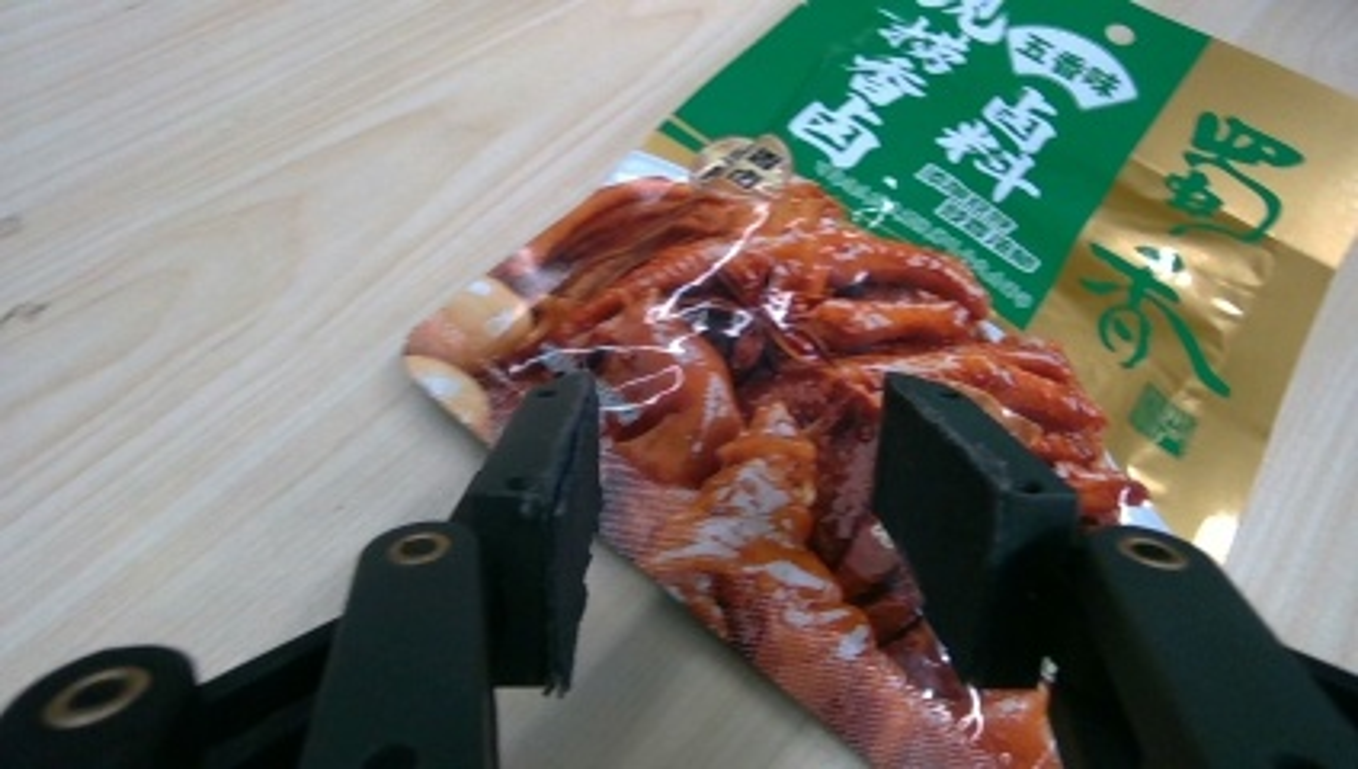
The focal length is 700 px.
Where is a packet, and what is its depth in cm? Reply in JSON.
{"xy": [1061, 142], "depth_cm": 19.5}
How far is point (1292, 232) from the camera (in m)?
0.19
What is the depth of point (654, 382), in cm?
14.6
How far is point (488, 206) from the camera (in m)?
0.18
